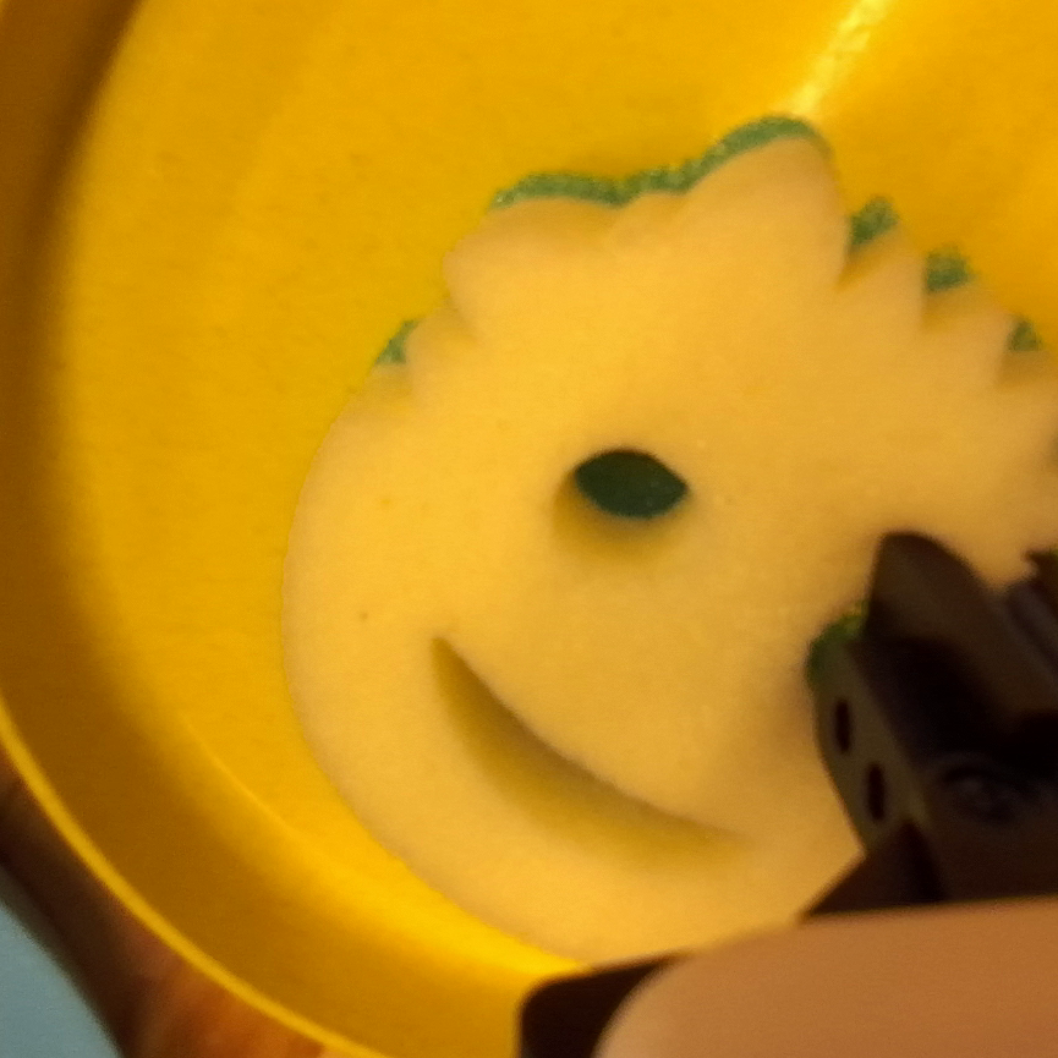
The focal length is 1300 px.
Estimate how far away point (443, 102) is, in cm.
17.2
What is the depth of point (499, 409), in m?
0.141
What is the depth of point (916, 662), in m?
0.138
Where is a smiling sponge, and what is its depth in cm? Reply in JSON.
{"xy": [710, 387], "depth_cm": 13.8}
